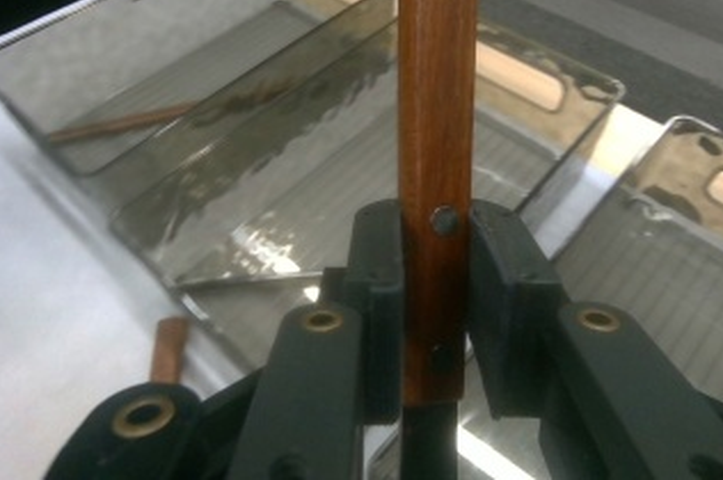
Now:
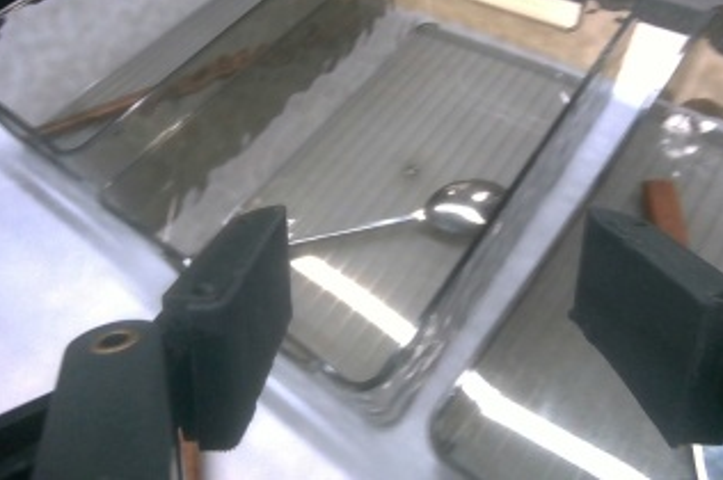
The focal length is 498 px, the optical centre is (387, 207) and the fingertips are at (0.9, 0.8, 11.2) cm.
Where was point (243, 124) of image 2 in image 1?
[245, 162]
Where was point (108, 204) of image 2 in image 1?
[115, 230]
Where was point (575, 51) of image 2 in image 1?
[555, 131]
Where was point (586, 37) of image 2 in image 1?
[566, 121]
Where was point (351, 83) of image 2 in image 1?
[349, 131]
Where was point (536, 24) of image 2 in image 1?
[523, 101]
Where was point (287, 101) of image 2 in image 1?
[288, 143]
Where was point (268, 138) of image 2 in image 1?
[266, 175]
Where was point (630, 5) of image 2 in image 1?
[606, 101]
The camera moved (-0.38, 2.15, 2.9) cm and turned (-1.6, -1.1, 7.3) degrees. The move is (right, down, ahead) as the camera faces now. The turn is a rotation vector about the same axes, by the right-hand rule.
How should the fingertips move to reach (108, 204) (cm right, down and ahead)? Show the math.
Match in image 1: (115, 230)
Lens distortion: small
With the camera's turn undone = (115, 230) rotated by (1.6, 1.1, -7.3) degrees = (132, 249)
Shift in y = 249 − 204 = 45 px
Pixels from centre = 249 − 207 = 42 px
Depth = (focal length × move down − pixels from centre × move ahead) / shift = (498 × 2.15 − 42 × 2.9) / 45 = (1070.7 − 121.8) / 45 = 948.9 / 45 = 21.1 cm
Right of the camera = (x − centre x) × depth / focal length = (108 − 387) × 21.1 / 498 = -11.8 cm
Down from the camera = (y − centre y) × depth / focal length = (204 − 207) × 21.1 / 498 = -0.1 cm
Offset = (right, down, depth) − fingertips = (-11.8, -0.1, 21.1) − (0.9, 0.8, 11.2) = (-12.7, -0.9, 9.9) cm
Between the fingers? no
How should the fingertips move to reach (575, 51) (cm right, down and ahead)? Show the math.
Match in image 1: (555, 131)
Lens distortion: small
With the camera's turn undone = (555, 131) rotated by (1.6, 1.1, -7.3) degrees = (555, 95)
Shift in y = 95 − 51 = 44 px
Pixels from centre = 95 − 207 = -112 px
Depth = (focal length × move down − pixels from centre × move ahead) / shift = (498 × 2.15 − (-112) × 2.9) / 44 = (1070.7 − (-324.8)) / 44 = 1395.5 / 44 = 31.7 cm
Right of the camera = (x − centre x) × depth / focal length = (575 − 387) × 31.7 / 498 = 12.0 cm
Down from the camera = (y − centre y) × depth / focal length = (51 − 207) × 31.7 / 498 = -9.9 cm
Offset = (right, down, depth) − fingertips = (12.0, -9.9, 31.7) − (0.9, 0.8, 11.2) = (11.1, -10.7, 20.5) cm
Between the fingers? no
